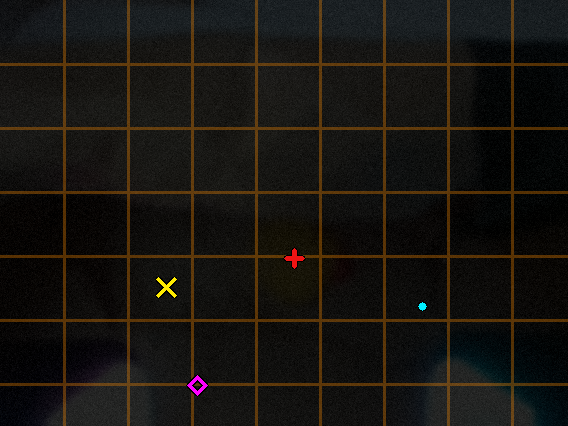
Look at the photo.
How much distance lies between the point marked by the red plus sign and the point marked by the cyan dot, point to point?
5.6 centimetres
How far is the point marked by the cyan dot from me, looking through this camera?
13.8 centimetres
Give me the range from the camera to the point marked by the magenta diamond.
13.4 centimetres
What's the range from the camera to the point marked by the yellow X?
14.0 centimetres
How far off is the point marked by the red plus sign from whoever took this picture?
12.0 centimetres
